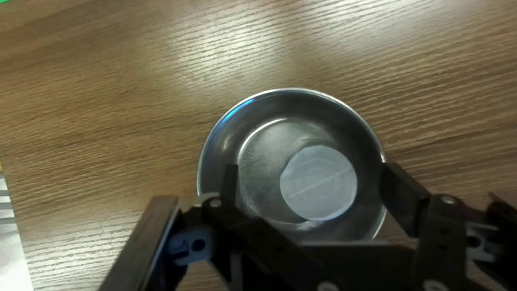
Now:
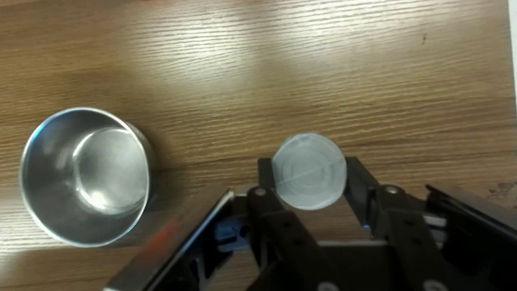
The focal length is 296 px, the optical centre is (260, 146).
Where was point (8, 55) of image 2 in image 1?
[133, 53]
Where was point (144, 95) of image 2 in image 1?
[312, 77]
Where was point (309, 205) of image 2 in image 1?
moved
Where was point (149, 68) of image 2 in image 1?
[316, 40]
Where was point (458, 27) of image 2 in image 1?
out of view
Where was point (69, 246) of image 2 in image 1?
hidden
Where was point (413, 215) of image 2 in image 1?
on the gripper
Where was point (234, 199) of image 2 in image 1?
on the gripper
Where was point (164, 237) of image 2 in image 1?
on the gripper
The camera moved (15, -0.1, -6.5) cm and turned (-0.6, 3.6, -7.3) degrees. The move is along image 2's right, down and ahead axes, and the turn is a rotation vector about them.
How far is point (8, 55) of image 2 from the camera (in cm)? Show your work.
In image 1: (133, 53)
Lens distortion: small
With the camera's turn undone = (133, 53) rotated by (0.6, -3.6, 7.3) degrees = (124, 30)
Parallax in x = 124 - 8 = 116 px
Pixels from centre = 124 - 260 = -136 px
Depth = (focal length * move right - pixels from centre * move ahead) / parallax = (296 * 15 - (-136) * (-6.5)) / 116 = (4440 - 884) / 116 = 3556 / 116 = 30.7 cm
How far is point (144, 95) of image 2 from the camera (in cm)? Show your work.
In image 1: (312, 77)
Lens distortion: small
With the camera's turn undone = (312, 77) rotated by (0.6, -3.6, 7.3) degrees = (302, 80)
Parallax in x = 302 - 144 = 158 px
Pixels from centre = 302 - 260 = 42 px
Depth = (focal length * move right - pixels from centre * move ahead) / parallax = (296 * 15 - 42 * (-6.5)) / 158 = (4440 - (-273)) / 158 = 4713 / 158 = 29.8 cm
